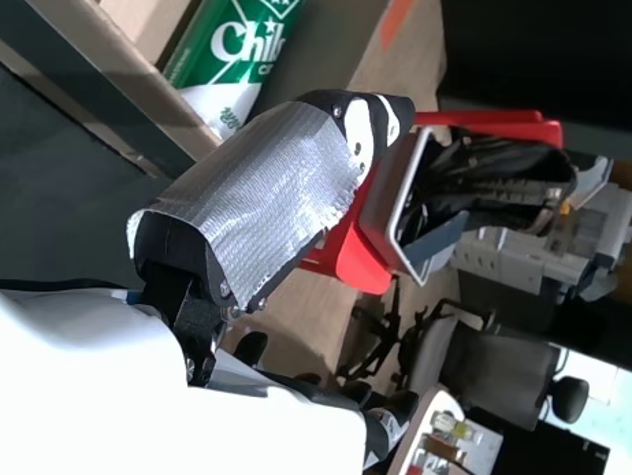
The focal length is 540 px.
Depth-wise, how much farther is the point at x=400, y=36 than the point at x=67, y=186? approx. 204.2 centimetres
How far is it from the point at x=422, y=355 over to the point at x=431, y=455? approx. 125.1 centimetres
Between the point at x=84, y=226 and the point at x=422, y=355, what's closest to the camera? the point at x=84, y=226
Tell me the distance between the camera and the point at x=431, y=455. approx. 134.5 centimetres
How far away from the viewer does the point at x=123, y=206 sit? approx. 30.4 centimetres
